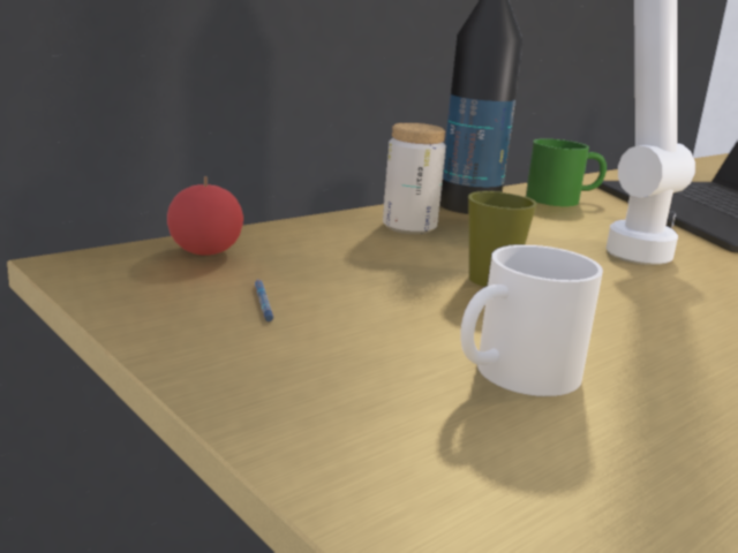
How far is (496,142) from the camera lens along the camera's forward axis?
40.37 inches

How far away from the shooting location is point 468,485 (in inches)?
18.28

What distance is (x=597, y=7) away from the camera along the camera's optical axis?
1.720 metres

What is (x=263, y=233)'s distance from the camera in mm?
907

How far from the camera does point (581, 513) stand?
1.466 feet

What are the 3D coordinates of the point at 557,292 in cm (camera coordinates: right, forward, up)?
(13.5, 54.9, -1.1)

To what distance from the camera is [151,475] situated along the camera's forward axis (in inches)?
51.96

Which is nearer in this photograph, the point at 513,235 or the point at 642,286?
the point at 513,235

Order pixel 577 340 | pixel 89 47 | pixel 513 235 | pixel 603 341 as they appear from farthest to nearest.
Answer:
pixel 89 47, pixel 513 235, pixel 603 341, pixel 577 340

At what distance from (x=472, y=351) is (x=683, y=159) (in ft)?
1.533

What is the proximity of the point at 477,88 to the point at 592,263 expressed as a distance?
1.538ft

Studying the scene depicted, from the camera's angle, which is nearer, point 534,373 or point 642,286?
point 534,373

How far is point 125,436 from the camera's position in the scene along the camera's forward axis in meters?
1.260

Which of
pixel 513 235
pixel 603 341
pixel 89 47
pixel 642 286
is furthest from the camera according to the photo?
pixel 89 47

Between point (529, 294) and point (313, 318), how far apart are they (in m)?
0.211

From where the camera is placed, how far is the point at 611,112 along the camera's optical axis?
6.186ft

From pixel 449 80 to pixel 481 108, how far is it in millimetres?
509

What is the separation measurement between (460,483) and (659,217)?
0.550m

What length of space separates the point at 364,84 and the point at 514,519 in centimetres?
104.0

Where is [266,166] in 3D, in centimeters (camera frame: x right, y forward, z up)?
(-17.0, 127.6, 18.3)

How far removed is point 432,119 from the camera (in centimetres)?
149.3

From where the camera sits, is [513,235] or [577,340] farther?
[513,235]

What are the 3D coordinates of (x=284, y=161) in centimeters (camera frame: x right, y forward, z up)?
(-14.3, 129.6, 19.4)
